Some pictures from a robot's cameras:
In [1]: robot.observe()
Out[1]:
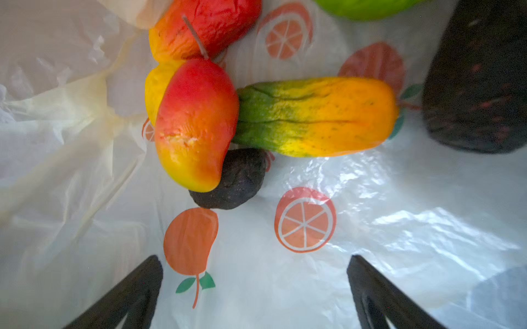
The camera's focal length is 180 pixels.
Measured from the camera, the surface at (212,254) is 0.174 meters away.
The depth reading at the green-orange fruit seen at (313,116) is 0.106 meters.
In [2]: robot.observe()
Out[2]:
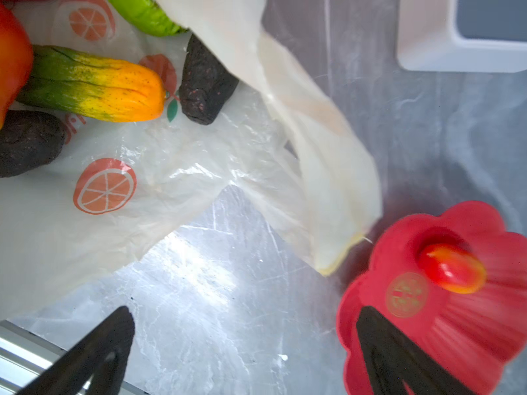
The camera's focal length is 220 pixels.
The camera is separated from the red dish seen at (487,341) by 0.308 meters.
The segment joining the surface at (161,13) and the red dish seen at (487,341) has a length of 0.494 meters.
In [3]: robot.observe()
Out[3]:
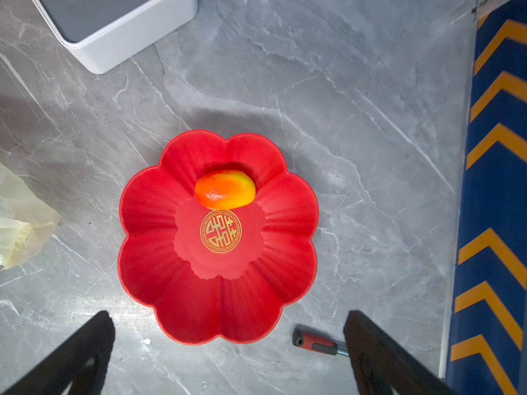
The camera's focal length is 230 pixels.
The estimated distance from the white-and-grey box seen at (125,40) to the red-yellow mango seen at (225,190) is 0.217 meters.
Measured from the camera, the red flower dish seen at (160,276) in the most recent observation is 0.286 meters away.
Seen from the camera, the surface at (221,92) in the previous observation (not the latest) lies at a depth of 0.187 meters.
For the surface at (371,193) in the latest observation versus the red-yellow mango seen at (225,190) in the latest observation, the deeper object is the surface at (371,193) in the latest observation.
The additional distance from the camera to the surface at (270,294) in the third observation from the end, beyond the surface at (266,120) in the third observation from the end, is 0.026 meters.
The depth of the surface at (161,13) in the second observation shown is 0.159 meters.
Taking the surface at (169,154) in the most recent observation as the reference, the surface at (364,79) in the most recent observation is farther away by 0.116 meters.
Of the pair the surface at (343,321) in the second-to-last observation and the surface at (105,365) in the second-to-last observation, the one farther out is the surface at (343,321) in the second-to-last observation.
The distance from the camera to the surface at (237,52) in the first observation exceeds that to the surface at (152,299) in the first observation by 0.087 meters.
